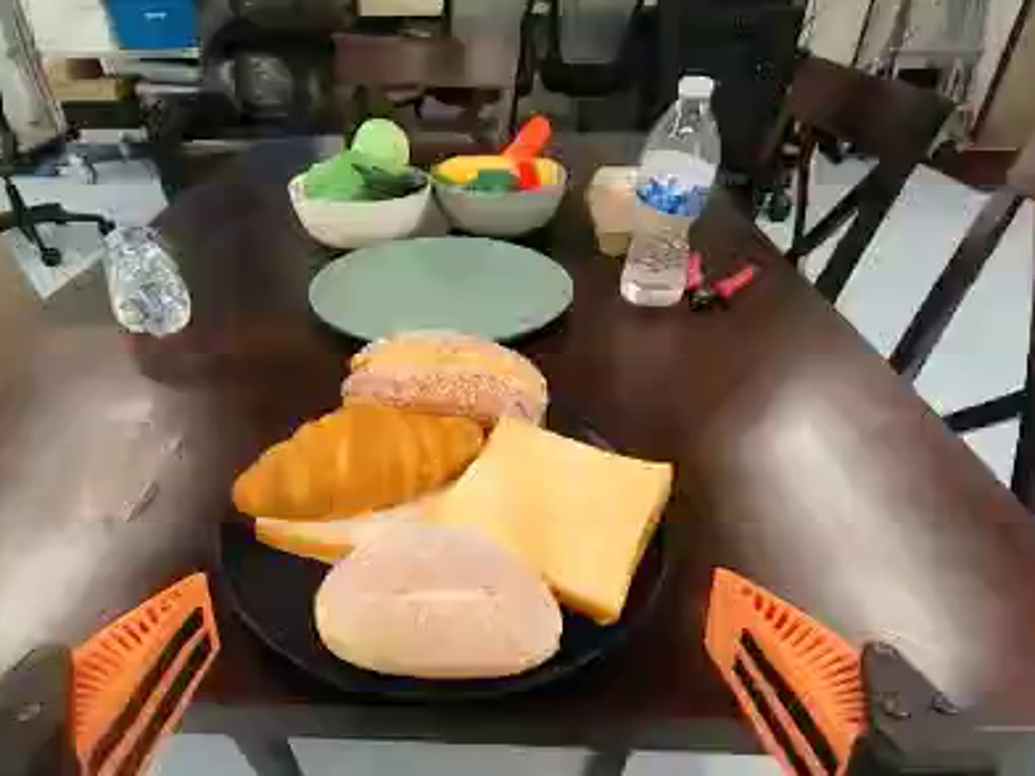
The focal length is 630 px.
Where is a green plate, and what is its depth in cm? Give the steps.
Pixel: (442, 291)
Opposite edges: (310, 287), (571, 292)
Size in pixels = sqrt((571 - 310)^2 + (292 - 287)^2) = 261 px
Real size: about 25.1 cm
Distance = focal length * real size / size in pixels = 630 * 25.1 / 261 = 60.6 cm
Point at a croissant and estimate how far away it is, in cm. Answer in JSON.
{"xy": [347, 463], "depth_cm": 33.4}
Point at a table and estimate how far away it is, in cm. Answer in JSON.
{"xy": [782, 518], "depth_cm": 37.5}
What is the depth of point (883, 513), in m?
0.377
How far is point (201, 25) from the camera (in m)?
2.635
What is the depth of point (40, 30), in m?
3.024
